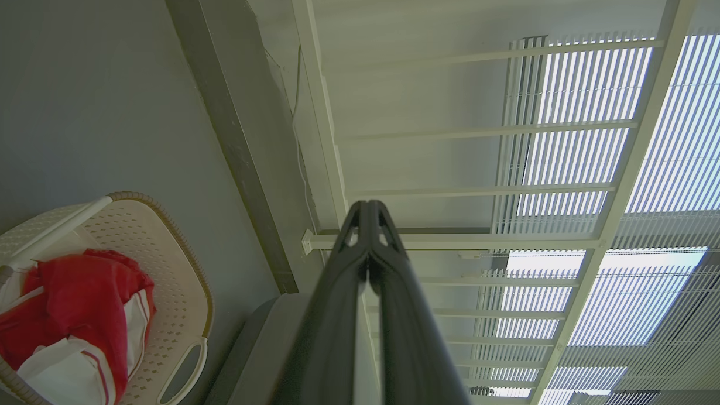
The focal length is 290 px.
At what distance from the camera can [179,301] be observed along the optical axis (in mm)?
471

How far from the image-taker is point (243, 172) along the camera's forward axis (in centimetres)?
73.5

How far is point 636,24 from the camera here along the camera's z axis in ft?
2.315

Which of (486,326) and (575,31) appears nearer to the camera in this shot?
(575,31)

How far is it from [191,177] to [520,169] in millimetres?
903

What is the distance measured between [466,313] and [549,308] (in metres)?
0.322

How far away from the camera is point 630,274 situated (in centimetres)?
107.4

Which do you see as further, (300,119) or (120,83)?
(300,119)

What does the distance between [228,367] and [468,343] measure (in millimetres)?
1007

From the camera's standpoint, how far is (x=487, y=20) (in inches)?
29.83

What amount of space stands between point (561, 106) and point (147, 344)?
1.118 meters

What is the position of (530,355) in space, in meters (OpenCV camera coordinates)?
(0.758, 0.682, 1.265)

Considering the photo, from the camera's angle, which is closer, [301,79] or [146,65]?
[146,65]

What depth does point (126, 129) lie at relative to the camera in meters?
0.459

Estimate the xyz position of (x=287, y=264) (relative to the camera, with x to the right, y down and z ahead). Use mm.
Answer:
(-232, 196, 913)

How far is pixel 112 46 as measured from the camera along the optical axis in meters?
0.429

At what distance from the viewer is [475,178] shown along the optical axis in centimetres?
106.8
